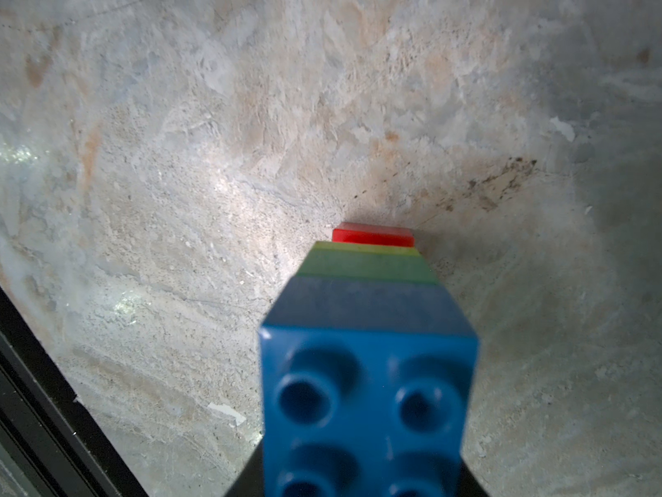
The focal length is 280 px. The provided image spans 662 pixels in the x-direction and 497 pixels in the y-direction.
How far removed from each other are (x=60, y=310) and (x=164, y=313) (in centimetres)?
6.3

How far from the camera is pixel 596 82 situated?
9.4 centimetres

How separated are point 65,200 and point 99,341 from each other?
0.235ft

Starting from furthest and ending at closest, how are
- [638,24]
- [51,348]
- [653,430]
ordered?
[51,348], [653,430], [638,24]

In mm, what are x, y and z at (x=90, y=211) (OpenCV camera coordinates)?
(-118, -17, 145)

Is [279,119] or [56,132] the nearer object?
[279,119]

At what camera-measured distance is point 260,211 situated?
5.07 inches

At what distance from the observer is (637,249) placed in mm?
103

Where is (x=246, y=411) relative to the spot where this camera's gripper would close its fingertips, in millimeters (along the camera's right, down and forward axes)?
(-52, 33, 61)

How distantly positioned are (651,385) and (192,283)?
0.703 ft

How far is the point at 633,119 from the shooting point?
9.5 cm

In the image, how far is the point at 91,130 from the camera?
5.33 inches

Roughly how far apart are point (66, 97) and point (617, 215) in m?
0.240

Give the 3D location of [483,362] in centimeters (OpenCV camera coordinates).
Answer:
(7.1, 4.9, 12.5)

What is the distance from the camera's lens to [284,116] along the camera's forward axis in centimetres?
11.8

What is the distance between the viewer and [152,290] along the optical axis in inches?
5.88

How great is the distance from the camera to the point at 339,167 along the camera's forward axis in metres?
0.118

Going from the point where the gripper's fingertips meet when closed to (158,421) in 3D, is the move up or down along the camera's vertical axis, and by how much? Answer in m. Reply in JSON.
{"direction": "down", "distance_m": 0.043}

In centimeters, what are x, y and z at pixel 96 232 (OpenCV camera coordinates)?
(-11.7, -0.7, 14.8)

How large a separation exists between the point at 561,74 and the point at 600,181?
0.040 metres

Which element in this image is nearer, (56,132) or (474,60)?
(474,60)

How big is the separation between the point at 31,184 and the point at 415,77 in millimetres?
188

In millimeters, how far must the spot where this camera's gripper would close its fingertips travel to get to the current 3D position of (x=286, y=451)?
46

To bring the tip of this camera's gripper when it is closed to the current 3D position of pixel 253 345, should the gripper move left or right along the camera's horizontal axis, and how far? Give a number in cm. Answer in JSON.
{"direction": "left", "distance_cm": 4.6}

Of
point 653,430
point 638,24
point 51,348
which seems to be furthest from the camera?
point 51,348

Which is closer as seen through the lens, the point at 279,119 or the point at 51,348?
the point at 279,119

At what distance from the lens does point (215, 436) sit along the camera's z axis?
0.164 meters
